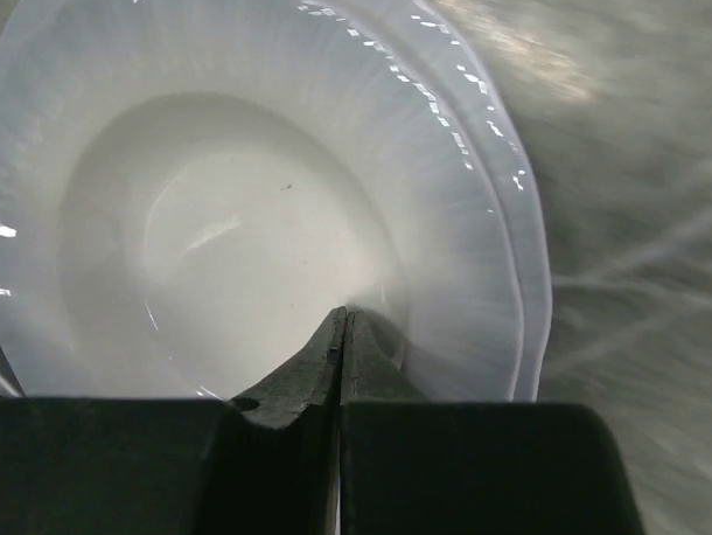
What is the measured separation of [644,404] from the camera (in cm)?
14.1

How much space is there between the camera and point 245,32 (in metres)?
0.13

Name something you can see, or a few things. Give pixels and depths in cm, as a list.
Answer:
- top white plate [251, 220]: 16.0 cm

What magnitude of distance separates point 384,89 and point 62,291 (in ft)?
0.51

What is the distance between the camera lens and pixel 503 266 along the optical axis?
0.13 meters

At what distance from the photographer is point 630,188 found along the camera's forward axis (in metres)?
0.13

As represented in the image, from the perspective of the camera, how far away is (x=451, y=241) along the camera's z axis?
13.2cm

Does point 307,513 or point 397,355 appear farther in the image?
point 397,355

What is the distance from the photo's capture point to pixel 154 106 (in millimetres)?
153

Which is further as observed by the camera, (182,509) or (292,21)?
(292,21)

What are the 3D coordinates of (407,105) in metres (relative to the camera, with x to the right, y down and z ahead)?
(0.014, -0.044, 0.124)

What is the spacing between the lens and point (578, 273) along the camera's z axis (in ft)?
0.46

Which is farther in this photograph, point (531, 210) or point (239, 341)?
point (239, 341)

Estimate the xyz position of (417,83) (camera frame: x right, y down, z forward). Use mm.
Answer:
(17, -50, 124)

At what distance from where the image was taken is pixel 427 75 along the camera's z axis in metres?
0.12

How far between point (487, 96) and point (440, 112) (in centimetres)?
1.4

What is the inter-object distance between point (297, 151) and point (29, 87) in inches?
3.84

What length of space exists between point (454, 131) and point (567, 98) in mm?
36
